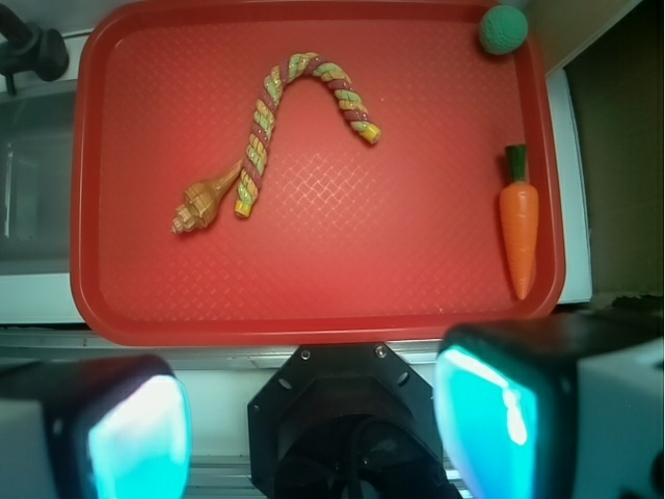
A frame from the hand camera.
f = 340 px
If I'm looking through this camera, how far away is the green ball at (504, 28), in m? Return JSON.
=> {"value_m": 0.273}
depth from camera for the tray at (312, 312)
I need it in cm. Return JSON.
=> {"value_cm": 28.9}
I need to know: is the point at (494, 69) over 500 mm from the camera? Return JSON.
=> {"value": false}
